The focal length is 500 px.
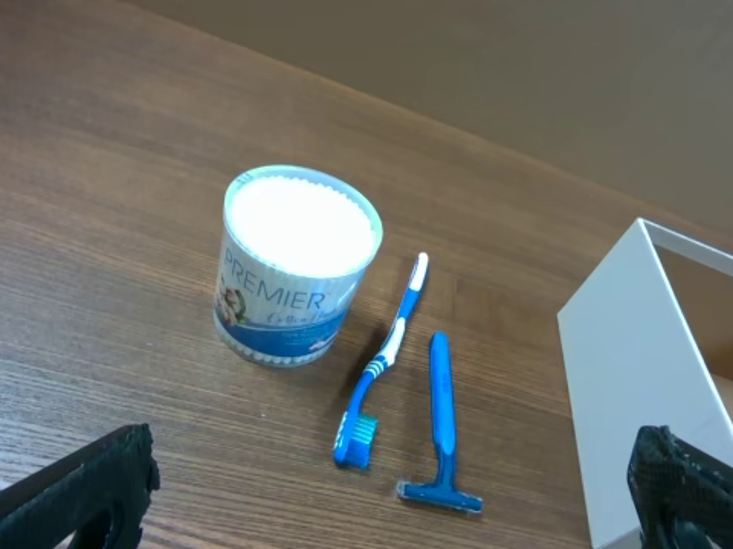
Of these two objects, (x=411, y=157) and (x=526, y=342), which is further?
(x=411, y=157)

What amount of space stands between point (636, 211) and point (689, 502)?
594 mm

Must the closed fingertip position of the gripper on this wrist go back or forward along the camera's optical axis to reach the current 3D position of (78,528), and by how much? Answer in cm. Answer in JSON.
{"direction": "back", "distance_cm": 1.7}

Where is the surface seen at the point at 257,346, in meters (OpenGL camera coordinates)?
(-0.057, -0.038, -0.267)

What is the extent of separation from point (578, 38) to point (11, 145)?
51.8cm

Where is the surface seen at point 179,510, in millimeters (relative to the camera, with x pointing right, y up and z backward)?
(-78, -99, -212)

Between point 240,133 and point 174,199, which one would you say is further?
point 240,133

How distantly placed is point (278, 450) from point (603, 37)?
0.519 m

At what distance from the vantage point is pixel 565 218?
514mm

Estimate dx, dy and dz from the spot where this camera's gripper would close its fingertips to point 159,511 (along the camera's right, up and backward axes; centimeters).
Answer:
(-9.1, -6.5, -11.5)

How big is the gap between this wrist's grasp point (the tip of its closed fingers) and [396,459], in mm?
175

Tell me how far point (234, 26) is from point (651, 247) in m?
0.488

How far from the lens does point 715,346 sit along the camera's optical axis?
0.380 m

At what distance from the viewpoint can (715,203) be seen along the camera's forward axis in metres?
0.605

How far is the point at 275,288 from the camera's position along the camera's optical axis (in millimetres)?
233

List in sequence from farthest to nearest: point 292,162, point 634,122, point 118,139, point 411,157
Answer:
point 634,122, point 411,157, point 292,162, point 118,139

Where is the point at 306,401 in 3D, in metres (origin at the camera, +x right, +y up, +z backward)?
(-0.032, -0.068, -0.267)

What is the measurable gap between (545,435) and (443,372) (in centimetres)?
7.7

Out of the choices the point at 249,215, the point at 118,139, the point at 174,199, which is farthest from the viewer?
the point at 118,139

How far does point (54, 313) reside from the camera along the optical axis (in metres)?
0.261

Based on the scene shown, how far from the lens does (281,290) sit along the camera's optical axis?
0.234 m

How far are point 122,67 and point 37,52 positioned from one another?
6.3 cm

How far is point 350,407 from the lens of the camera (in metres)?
0.260

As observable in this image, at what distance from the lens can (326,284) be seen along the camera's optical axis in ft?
0.770

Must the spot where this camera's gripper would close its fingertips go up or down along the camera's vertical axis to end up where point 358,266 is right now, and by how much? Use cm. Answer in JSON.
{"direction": "up", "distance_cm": 3.8}

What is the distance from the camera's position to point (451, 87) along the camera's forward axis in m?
0.564

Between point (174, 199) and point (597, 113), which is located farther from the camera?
point (597, 113)
